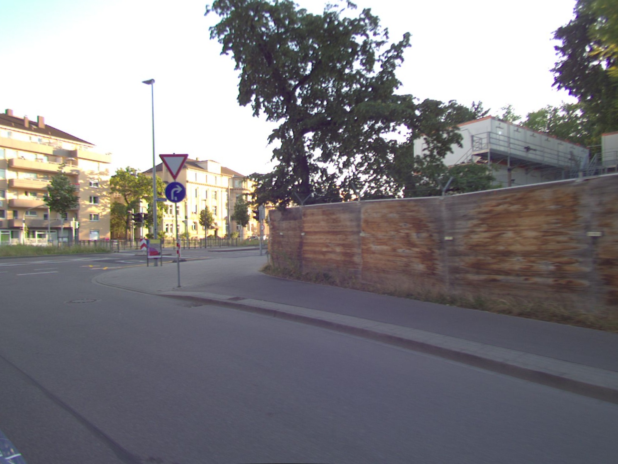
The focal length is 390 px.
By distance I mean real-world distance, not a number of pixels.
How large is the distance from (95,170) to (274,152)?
6206cm

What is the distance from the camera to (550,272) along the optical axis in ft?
21.5

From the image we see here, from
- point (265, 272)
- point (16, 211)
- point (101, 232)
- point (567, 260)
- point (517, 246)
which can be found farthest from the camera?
point (101, 232)

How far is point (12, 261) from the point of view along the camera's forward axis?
2071cm

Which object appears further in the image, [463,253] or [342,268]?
[342,268]

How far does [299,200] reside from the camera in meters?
12.5

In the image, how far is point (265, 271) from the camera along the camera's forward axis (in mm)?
13513

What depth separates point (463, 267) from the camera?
7762mm

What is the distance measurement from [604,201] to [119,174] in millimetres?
70216

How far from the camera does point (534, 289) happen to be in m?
6.77

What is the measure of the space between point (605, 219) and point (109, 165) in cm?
7191

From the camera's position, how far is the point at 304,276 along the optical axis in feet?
37.0

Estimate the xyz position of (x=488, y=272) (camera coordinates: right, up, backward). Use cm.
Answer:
(333, -73, -739)

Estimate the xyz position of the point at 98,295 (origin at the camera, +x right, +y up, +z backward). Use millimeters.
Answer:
(-5488, -1601, -9743)

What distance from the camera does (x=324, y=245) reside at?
1103 cm

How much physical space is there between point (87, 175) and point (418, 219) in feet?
217

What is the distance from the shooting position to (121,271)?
15.9m

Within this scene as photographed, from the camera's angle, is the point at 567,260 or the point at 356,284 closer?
the point at 567,260

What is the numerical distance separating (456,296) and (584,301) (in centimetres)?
203

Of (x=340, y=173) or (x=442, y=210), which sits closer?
(x=442, y=210)

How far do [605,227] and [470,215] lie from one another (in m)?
2.09

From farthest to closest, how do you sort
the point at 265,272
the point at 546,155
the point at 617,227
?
the point at 546,155
the point at 265,272
the point at 617,227

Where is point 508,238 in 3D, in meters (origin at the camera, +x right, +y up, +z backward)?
(3.53, -0.11, -7.06)
